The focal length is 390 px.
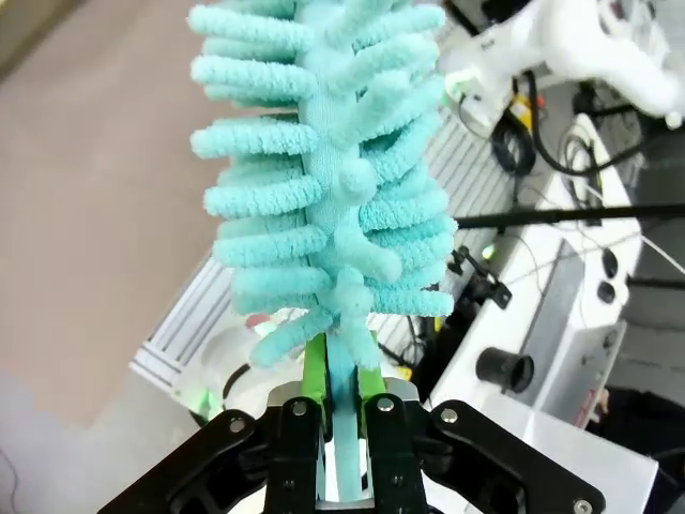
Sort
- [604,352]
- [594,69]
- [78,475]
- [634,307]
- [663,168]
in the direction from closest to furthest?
[594,69] → [604,352] → [78,475] → [634,307] → [663,168]

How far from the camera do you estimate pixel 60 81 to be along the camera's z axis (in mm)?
390

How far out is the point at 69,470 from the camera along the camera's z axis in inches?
43.66

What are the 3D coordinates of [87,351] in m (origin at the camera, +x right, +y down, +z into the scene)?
(-0.346, 0.119, 0.433)

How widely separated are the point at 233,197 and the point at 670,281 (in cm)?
141.1

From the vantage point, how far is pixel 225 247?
10.8 centimetres

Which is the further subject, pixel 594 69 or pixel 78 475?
pixel 78 475

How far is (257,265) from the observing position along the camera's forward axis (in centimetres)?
11.1

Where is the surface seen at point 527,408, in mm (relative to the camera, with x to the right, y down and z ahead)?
(303, 242, 569)

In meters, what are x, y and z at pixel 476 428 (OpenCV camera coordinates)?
(0.035, 0.044, 0.094)

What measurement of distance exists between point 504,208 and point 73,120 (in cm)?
94.9

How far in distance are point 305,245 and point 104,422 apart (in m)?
1.524

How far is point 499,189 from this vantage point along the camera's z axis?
93.3 cm

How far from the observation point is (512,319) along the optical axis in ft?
2.695

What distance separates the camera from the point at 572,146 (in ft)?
2.993

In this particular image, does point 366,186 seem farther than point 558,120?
No

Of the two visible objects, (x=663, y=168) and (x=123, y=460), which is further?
(x=663, y=168)

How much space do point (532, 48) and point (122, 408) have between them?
5.394 ft

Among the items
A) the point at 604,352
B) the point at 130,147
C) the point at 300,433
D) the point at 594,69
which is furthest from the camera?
the point at 604,352

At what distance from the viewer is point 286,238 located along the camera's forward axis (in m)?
0.108

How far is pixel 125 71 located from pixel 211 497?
0.548 metres

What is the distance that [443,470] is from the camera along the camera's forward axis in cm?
9.9

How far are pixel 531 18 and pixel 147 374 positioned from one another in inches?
38.72
